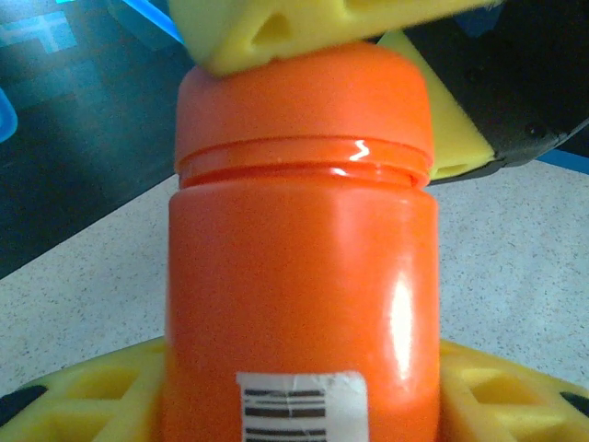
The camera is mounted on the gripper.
**Question:** Straight-line distance, the bottle at [299, 295] to the point at [32, 314], in centimetres?
**Answer:** roughly 44.1cm

**Question:** Check whether the bottle at [299, 295] lies at a greater depth than the point at [32, 314].
**Answer:** no

**Question:** Work out how far the point at [287, 369] is from the camera's viewpoint. In centimetres, please.
**Answer:** roughly 5.1cm

**Question:** How far is the point at [67, 336] from where the picture was taken, in centimetres?
**Answer:** roughly 35.7cm

**Question:** Quick one: depth of the point at [455, 246], in centimetres?
**Answer:** roughly 41.8cm

**Question:** Estimate the camera's range to the point at [548, 42]. In centimetres, please.
**Answer:** roughly 9.8cm

**Question:** What distance separates the point at [468, 177] from the camera, in centimetres?
**Answer:** roughly 13.1cm

**Question:** how far away is the point at [452, 170] from the camera in this shot
In centimetres, please.
**Answer:** roughly 12.1cm

